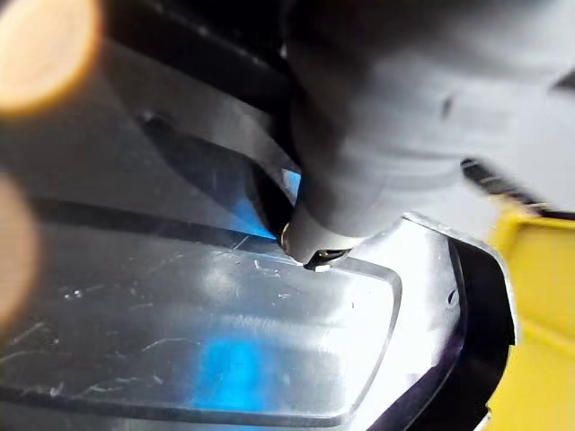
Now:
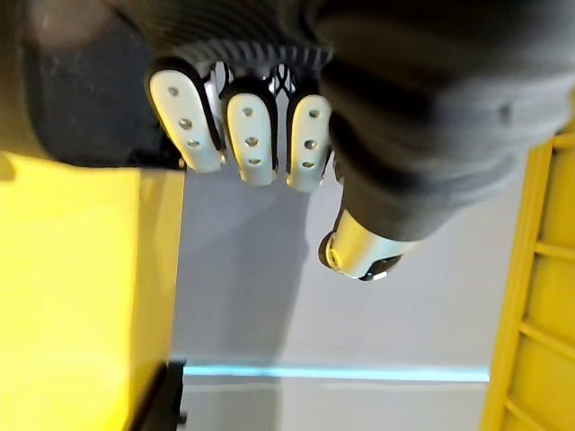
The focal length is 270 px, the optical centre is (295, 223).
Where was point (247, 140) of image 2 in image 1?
moved
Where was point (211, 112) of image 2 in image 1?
moved
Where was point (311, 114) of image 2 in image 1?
moved
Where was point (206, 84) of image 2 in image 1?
moved
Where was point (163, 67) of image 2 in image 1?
moved
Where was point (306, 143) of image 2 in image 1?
moved
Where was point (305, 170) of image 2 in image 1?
moved
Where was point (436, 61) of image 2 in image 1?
on the gripper
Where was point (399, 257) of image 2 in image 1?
on the gripper
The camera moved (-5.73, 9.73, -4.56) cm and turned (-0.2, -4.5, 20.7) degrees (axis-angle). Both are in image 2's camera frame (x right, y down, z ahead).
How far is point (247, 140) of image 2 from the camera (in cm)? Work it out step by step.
Same point in image 1: it moved, so can't triangulate
Depth by eye ≈ 10.5 cm
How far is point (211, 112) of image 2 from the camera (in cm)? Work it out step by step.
Same point in image 1: it moved, so can't triangulate
Depth by eye ≈ 9.6 cm
